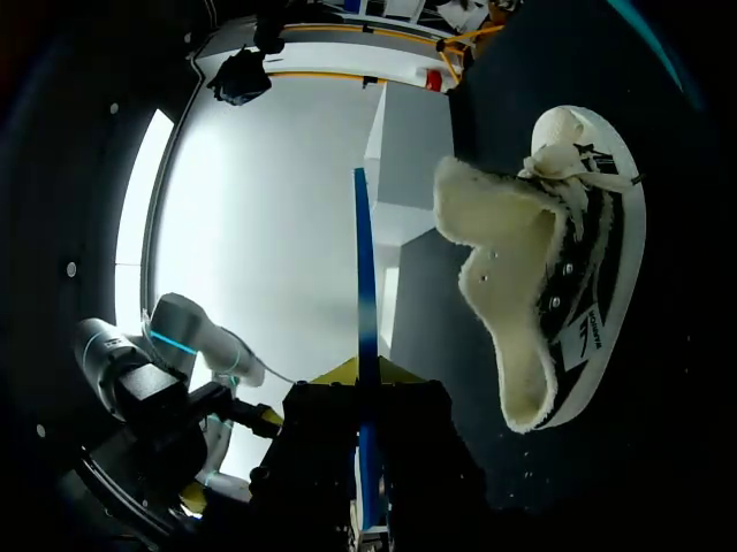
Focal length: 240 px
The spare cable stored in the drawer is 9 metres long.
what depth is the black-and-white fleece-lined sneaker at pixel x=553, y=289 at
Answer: 9.3 cm.
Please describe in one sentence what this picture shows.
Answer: A wide-angle view from a gripper shows a fleece-lined shoe on a dark surface, a blue strip between the gripper's jaws, and a white and black robotic arm at the lower left.
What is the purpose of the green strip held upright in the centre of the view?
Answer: The strip is blue, not green; its purpose is unclear.
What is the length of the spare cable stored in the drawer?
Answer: 9 metres.
